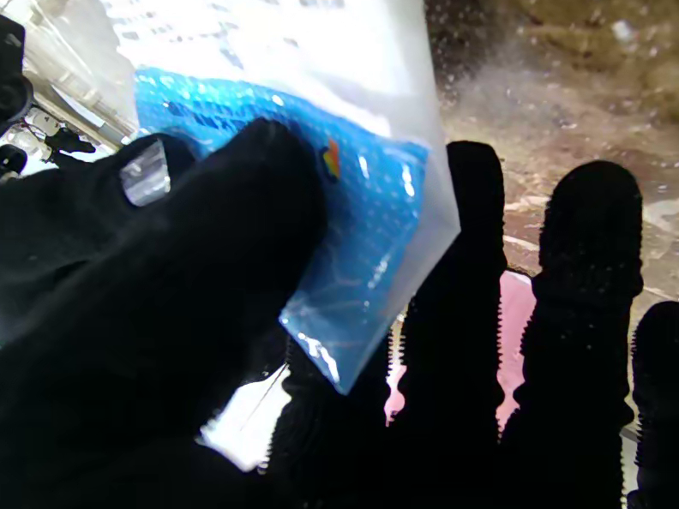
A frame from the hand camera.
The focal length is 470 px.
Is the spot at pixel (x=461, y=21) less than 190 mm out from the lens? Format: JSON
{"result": true}
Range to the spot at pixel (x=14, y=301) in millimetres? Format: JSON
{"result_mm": 151}
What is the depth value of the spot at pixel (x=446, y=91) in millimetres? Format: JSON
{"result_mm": 119}
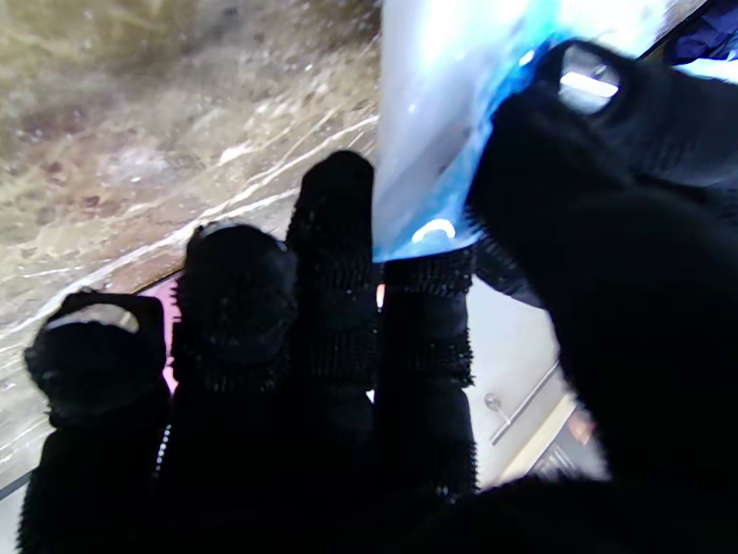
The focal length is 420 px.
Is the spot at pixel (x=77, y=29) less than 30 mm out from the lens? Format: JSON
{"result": false}
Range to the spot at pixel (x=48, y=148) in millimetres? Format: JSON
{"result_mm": 75}
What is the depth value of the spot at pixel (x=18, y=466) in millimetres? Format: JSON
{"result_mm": 308}
